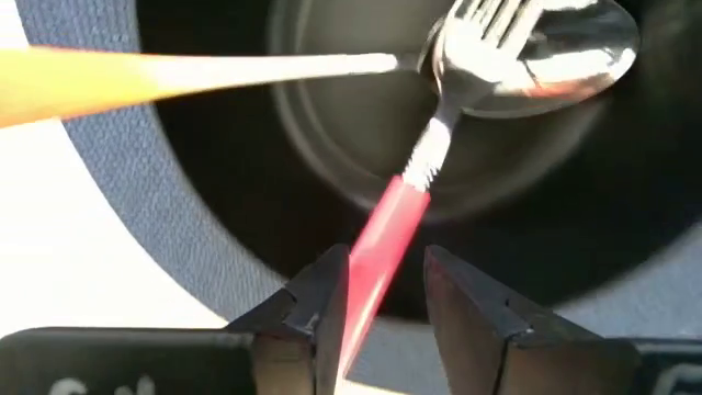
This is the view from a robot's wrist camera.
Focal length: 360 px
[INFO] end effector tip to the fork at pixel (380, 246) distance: 12 mm
